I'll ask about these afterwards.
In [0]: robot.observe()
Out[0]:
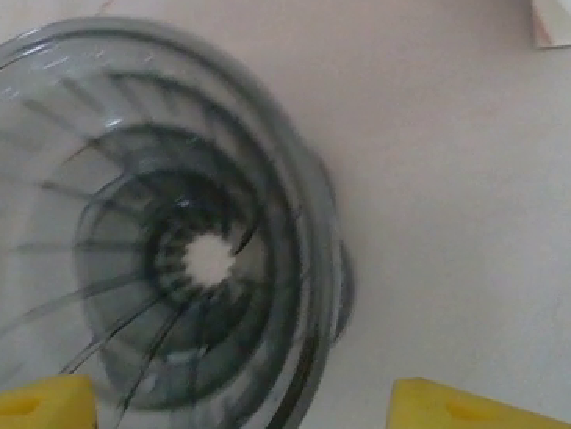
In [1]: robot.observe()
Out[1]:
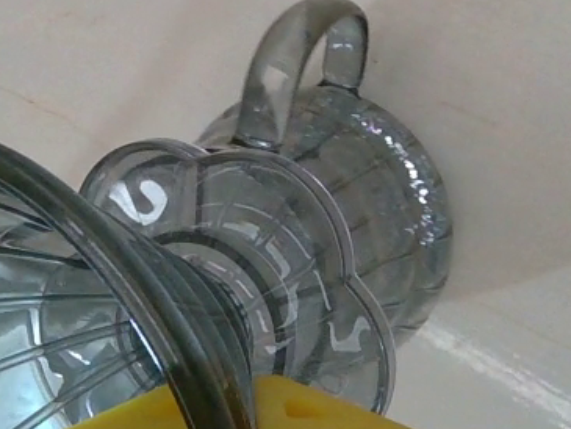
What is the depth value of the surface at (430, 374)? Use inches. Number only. 9.7
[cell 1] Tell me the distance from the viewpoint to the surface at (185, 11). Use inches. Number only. 10.2
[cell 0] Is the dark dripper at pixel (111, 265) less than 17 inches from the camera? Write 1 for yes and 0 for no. 1
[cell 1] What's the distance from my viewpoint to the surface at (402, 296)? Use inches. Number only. 8.0
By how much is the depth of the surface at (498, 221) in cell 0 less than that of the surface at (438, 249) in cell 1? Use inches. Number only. 1.3
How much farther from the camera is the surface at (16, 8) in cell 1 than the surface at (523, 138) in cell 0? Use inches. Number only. 4.5
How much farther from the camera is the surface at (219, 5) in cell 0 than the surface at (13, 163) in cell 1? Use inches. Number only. 5.1
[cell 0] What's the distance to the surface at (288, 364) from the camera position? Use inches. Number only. 4.6
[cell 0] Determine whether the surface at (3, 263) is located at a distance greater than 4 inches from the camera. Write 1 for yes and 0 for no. 1
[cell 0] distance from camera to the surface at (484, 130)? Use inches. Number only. 7.3
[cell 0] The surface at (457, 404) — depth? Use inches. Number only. 3.3
